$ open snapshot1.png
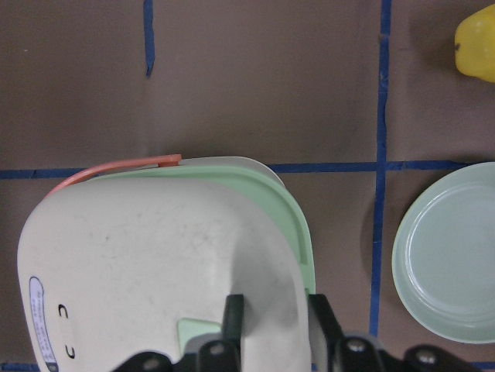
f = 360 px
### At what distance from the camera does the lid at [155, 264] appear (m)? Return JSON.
{"result_m": 0.191}

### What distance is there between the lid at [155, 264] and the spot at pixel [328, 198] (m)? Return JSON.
{"result_m": 0.249}

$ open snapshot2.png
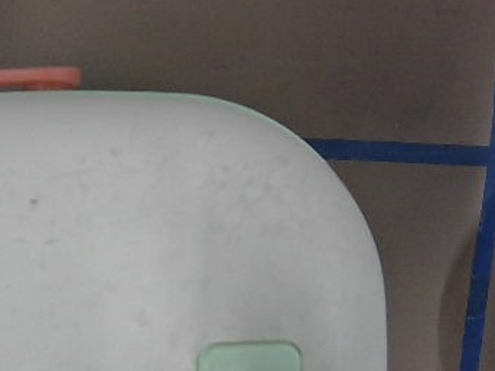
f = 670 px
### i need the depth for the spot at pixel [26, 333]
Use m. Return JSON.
{"result_m": 0.157}

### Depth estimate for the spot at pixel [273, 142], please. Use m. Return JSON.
{"result_m": 0.170}

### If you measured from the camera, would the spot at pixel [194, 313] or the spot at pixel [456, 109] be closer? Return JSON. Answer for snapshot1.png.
{"result": "spot at pixel [194, 313]"}

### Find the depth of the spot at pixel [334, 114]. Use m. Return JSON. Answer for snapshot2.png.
{"result_m": 0.344}

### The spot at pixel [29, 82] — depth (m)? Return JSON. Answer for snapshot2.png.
{"result_m": 0.198}

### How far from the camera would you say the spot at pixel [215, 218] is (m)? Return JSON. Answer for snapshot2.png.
{"result_m": 0.161}

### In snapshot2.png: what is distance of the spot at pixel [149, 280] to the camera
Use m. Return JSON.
{"result_m": 0.159}

